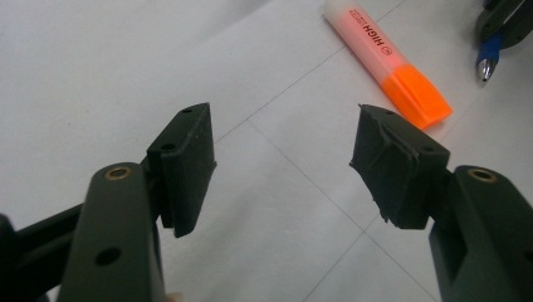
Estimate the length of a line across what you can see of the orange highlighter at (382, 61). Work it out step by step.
Real size ≈ 2.4 cm
Opposite edges: (370, 72), (397, 49)
Apparent size = √((397 − 370)² + (72 − 49)²) = 35 px
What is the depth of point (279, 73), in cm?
18.7
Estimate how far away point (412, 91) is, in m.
0.168
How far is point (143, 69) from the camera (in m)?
0.183
